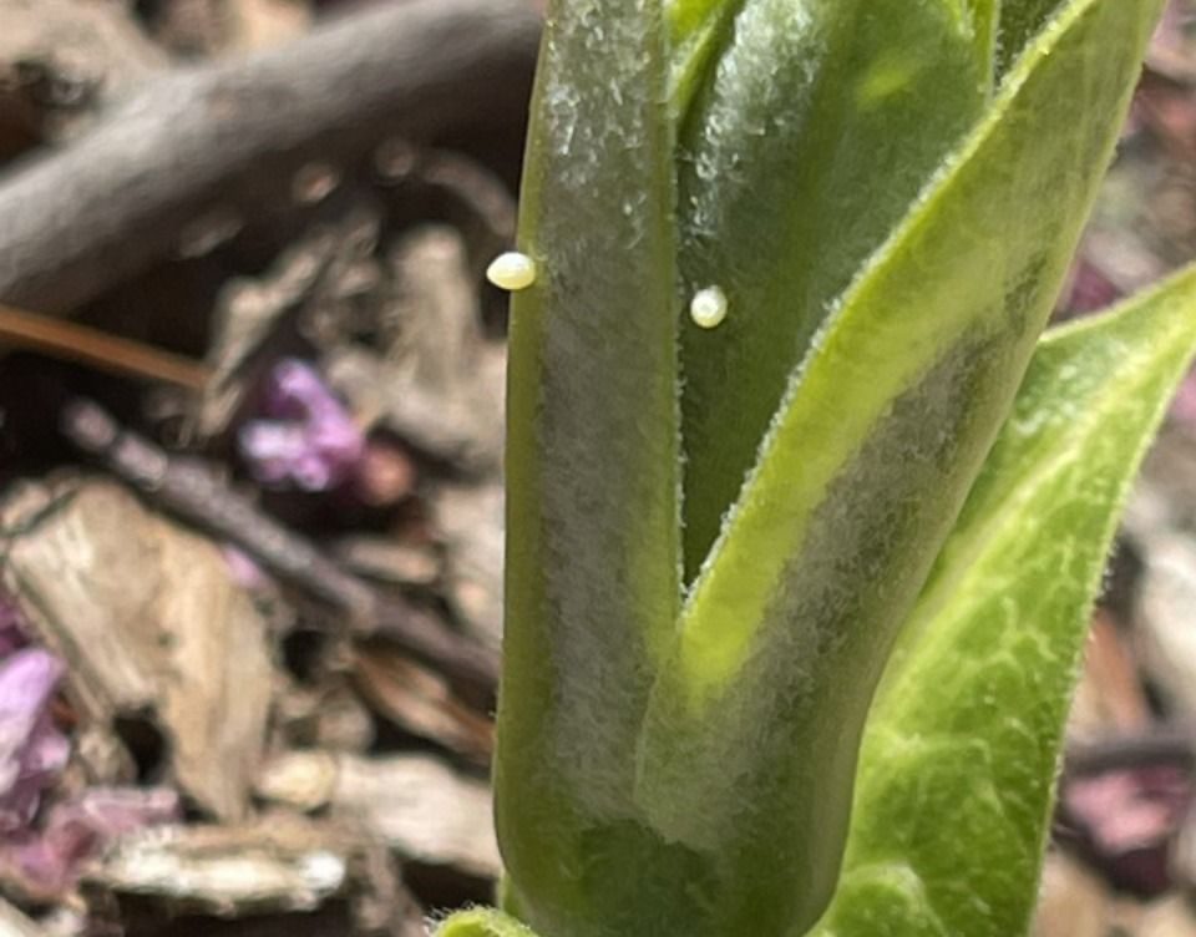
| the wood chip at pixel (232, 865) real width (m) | 0.004 |
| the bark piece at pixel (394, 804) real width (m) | 0.004 |
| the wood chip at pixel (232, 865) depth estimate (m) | 0.113 |
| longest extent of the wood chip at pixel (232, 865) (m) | 0.011 |
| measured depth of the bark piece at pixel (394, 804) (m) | 0.124 |
